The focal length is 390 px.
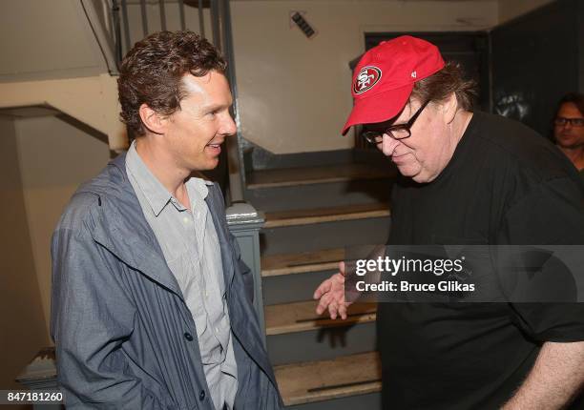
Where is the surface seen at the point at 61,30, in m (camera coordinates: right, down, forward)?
(-1.39, -1.05, 2.34)

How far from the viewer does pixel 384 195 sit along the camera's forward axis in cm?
325

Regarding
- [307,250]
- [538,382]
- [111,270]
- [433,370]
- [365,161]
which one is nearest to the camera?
[538,382]

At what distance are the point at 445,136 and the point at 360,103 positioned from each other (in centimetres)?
26

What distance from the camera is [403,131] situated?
1134 millimetres

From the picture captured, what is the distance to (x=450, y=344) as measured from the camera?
1168 millimetres

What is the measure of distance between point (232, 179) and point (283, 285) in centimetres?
87

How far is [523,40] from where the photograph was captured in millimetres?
4508

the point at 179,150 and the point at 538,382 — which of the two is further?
the point at 179,150

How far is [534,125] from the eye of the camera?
4.42 meters

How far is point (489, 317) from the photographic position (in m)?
1.11

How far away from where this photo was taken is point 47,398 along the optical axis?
1354mm

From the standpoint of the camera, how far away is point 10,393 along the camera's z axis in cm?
150

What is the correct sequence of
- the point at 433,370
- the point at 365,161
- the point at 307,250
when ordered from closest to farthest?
the point at 433,370 < the point at 307,250 < the point at 365,161

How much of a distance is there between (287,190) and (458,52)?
3.44m

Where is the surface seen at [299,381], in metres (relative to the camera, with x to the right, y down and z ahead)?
(0.04, 1.02, 2.24)

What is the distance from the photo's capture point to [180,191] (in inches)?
52.9

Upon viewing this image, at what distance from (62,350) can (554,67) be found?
4836mm

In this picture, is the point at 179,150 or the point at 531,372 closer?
the point at 531,372

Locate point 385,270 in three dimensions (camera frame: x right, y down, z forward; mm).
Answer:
(346, 243, 1450)

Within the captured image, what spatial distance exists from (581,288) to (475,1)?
5302 mm

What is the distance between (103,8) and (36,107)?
1066 mm

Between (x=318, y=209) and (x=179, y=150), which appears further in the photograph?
(x=318, y=209)
